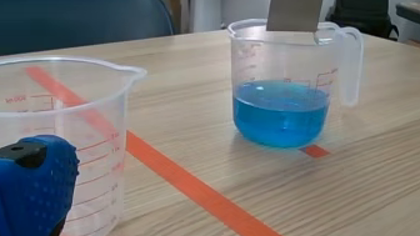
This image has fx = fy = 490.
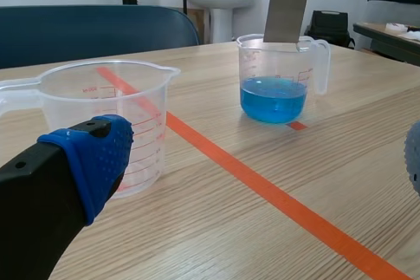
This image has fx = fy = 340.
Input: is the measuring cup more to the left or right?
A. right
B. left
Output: A. right
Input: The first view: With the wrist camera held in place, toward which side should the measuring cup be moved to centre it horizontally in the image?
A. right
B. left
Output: B. left
